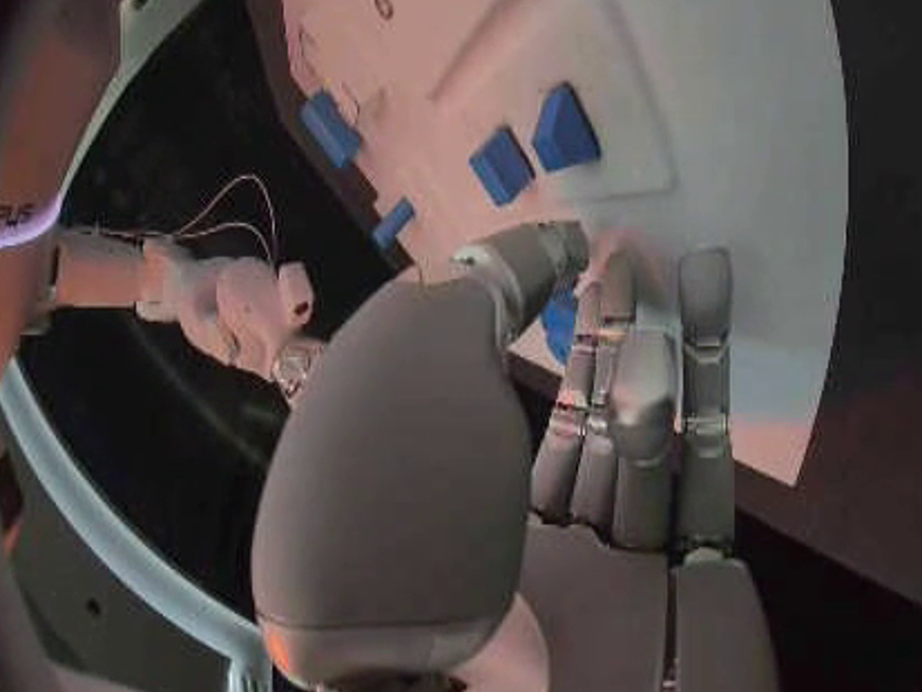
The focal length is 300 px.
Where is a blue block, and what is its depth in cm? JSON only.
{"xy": [563, 135], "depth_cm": 8.3}
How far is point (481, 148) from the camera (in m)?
0.112
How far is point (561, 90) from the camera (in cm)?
8.2
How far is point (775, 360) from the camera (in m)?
0.096
